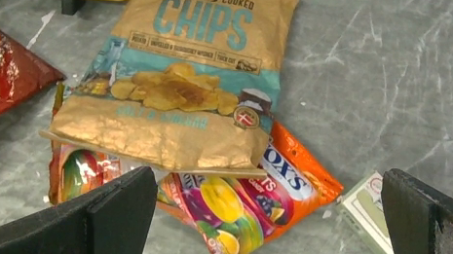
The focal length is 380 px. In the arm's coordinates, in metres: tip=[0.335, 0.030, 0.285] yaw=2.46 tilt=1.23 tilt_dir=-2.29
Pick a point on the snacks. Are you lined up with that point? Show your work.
Snacks: at (187, 63)
Where the gripper would land if lowered vertically: (259, 229)
Error right in the image ≈ -0.085 m
Error up in the image ≈ 0.184 m
Image right, in the arm's axes = (cos(yaw), sin(yaw)) = (cos(2.46), sin(2.46)) = (-0.777, 0.630)
Image up, in the arm's axes = (-sin(yaw), cos(yaw)) = (-0.630, -0.777)
Move = error right × image right + error up × image up = -0.085 × (-0.777, 0.630) + 0.184 × (-0.630, -0.777) = (-0.050, -0.197) m
Target = tip + move = (0.335, 0.030) + (-0.050, -0.197) = (0.285, -0.167) m
Length of the move = √((-0.050)² + (-0.197)²) = 0.203 m
Lined up (within 0.02 m)? 0.203 ≥ 0.02, so no
